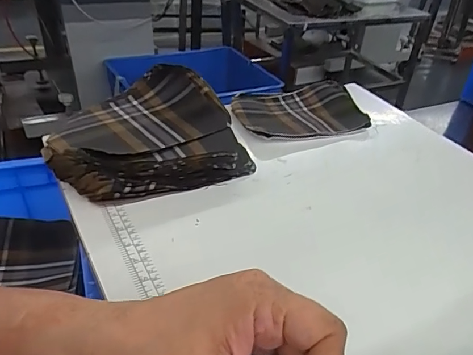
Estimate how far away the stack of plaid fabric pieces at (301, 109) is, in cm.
64.1
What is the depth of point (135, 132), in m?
0.468
